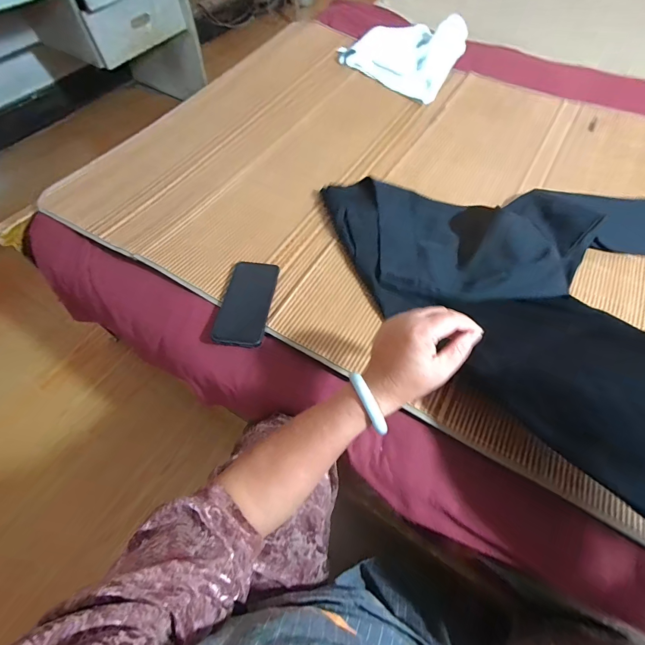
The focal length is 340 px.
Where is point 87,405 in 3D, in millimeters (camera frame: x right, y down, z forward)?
(-648, 229, 932)

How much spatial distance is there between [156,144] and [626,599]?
1.144 meters

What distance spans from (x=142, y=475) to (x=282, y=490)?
0.662 metres

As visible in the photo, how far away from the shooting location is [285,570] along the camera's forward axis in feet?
1.323

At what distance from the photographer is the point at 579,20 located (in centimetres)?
109.4

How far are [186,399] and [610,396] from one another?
34.18 inches

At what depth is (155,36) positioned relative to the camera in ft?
4.082

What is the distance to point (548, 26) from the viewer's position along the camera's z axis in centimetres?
110.1

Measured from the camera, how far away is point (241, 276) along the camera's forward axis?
1.856ft

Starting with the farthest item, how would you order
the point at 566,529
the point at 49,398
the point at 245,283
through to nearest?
the point at 49,398 → the point at 245,283 → the point at 566,529

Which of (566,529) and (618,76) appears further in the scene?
(618,76)

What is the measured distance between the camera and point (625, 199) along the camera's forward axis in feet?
2.318

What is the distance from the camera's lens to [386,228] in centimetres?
63.2

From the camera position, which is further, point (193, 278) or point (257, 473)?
point (193, 278)

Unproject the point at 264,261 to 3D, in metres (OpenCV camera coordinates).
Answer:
(-0.103, -0.109, 0.605)

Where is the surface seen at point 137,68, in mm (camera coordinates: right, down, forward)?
(-770, -1057, 1404)

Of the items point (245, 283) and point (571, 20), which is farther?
point (571, 20)

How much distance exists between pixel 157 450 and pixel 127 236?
543 millimetres

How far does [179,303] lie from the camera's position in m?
0.559

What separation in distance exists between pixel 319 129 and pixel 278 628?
0.879 meters

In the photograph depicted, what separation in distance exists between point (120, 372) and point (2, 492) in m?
0.390

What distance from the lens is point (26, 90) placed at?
1.407m

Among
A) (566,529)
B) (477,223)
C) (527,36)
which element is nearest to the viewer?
(566,529)
